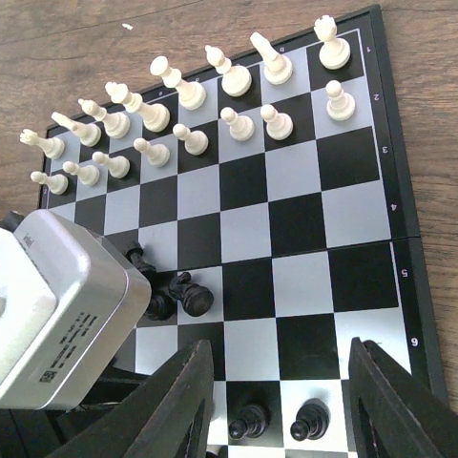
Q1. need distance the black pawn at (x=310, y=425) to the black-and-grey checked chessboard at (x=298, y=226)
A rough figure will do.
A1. 97mm

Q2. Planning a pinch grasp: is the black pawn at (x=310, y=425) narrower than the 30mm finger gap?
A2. yes

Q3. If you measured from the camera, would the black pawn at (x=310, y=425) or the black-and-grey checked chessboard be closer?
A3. the black pawn

